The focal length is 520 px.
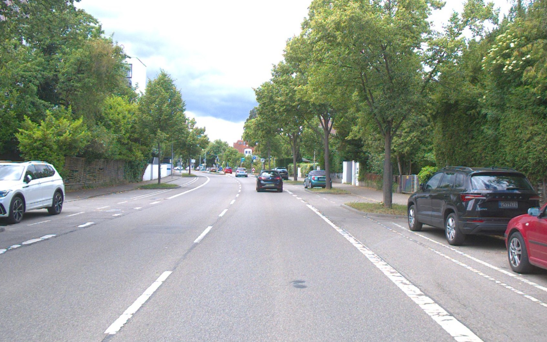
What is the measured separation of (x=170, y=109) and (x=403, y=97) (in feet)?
83.0

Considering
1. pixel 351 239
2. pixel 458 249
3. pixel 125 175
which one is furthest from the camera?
pixel 125 175

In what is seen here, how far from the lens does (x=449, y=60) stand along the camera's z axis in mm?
18562

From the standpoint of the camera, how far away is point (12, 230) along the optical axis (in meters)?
13.1

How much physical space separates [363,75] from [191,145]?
62245 mm

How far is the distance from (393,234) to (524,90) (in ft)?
19.3

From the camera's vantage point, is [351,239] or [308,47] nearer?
[351,239]

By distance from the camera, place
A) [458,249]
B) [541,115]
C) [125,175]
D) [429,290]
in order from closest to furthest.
1. [429,290]
2. [458,249]
3. [541,115]
4. [125,175]

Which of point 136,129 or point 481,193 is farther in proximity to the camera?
point 136,129

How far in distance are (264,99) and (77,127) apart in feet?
45.7

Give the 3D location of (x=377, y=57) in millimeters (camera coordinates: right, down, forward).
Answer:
(3425, -3575, 17043)

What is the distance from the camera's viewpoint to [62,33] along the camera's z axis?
1251cm

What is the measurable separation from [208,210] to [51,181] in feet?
17.6

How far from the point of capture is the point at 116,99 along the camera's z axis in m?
37.9

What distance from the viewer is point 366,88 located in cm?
1969

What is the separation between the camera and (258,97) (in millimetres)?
36471

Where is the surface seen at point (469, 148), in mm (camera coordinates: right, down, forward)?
(7619, -836, 20000)

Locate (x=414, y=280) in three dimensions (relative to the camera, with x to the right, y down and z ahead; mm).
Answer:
(2000, 1477, 7318)

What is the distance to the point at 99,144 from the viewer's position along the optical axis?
1147 inches

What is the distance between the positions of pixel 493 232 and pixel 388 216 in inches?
274

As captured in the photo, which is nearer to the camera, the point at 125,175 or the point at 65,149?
the point at 65,149

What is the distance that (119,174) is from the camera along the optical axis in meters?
38.9

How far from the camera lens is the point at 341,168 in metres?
51.0
